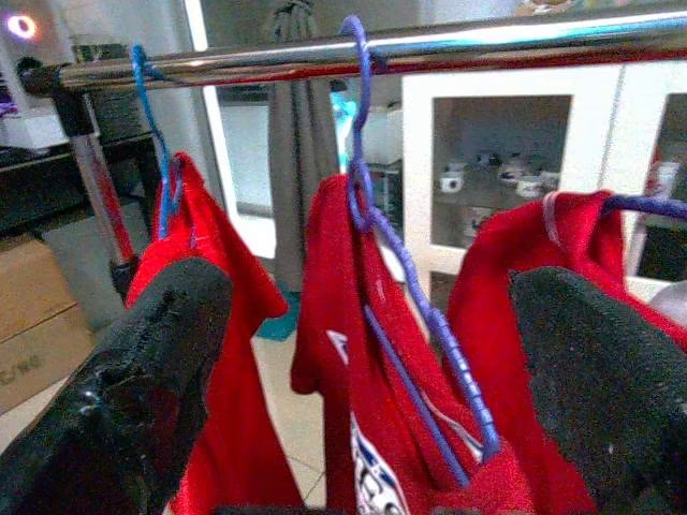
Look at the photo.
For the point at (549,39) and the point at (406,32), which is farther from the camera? point at (406,32)
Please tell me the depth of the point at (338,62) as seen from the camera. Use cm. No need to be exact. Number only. 22
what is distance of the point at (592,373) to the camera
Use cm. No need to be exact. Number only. 7
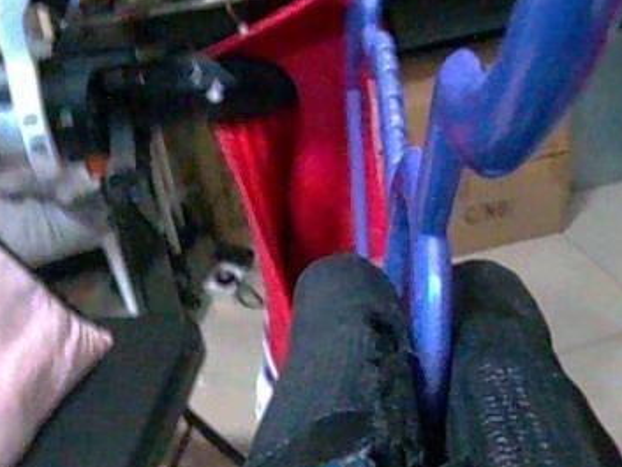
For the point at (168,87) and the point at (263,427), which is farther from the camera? point at (168,87)
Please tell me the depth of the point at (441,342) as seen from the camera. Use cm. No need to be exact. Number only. 7
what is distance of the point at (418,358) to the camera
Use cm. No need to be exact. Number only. 7
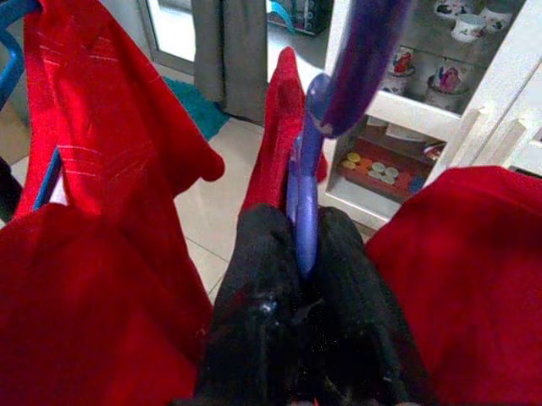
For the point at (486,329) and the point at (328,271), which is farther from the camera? point at (486,329)
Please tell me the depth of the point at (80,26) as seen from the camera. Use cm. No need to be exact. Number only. 23
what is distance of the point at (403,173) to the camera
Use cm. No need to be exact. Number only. 101
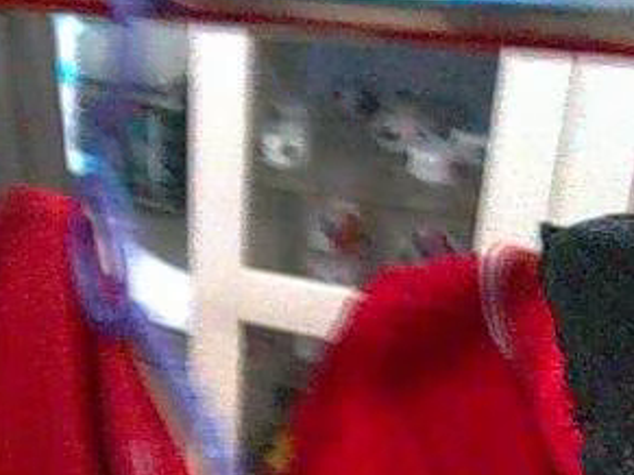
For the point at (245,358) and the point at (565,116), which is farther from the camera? point at (245,358)
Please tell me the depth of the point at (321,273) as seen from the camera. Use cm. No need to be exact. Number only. 100
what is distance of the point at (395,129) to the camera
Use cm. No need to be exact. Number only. 92
